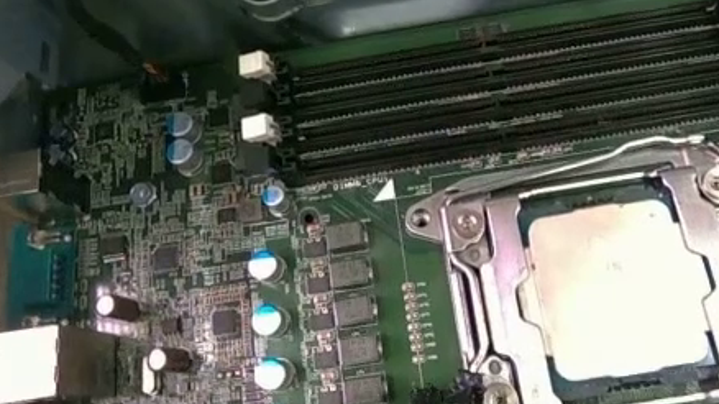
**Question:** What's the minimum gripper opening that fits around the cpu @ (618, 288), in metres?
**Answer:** Roughly 0.049 m.

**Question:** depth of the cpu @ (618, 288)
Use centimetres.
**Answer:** Roughly 16.9 cm.

